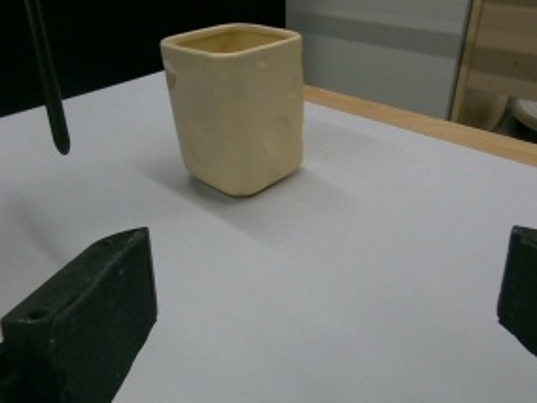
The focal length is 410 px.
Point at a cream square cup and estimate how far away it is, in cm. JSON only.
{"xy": [233, 63], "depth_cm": 25.4}
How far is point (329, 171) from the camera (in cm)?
35.4
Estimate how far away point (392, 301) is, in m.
0.232
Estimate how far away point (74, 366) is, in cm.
6.4
